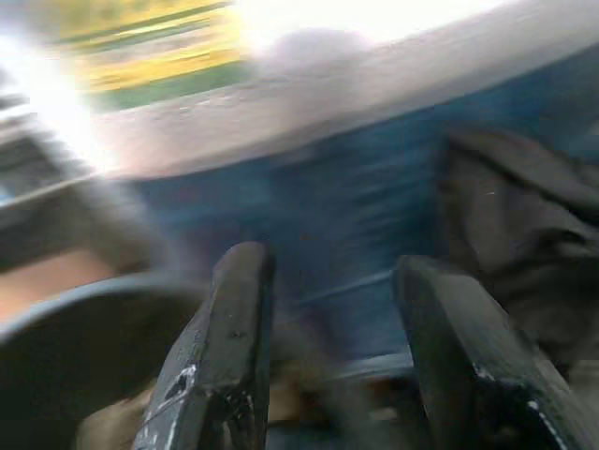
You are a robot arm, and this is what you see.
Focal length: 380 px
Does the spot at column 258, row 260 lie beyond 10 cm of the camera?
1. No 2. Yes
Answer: 1. No
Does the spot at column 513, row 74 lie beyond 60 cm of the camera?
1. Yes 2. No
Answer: 2. No
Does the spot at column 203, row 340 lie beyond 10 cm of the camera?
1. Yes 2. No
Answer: 2. No
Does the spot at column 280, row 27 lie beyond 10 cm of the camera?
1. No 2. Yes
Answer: 2. Yes
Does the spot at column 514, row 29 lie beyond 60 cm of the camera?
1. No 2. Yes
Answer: 1. No
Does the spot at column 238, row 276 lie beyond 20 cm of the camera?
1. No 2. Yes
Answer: 1. No
